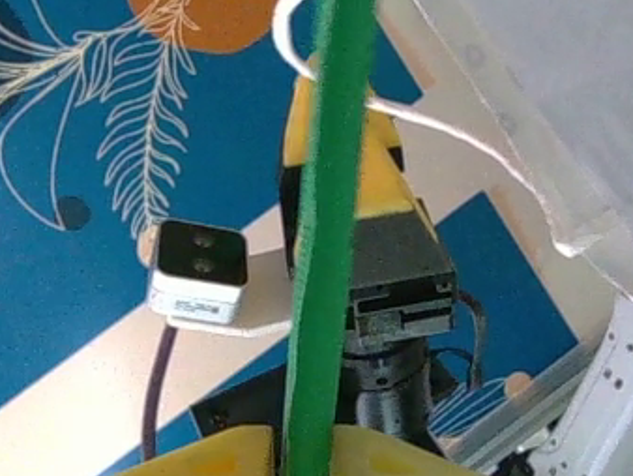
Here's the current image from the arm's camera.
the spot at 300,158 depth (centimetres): 35.4
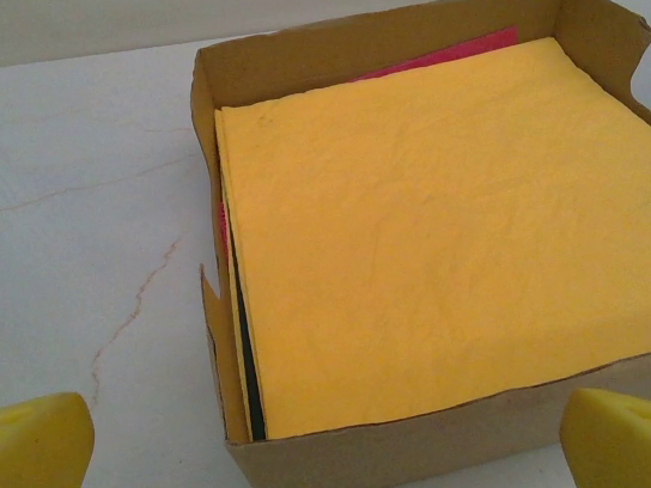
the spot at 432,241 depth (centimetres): 18.9
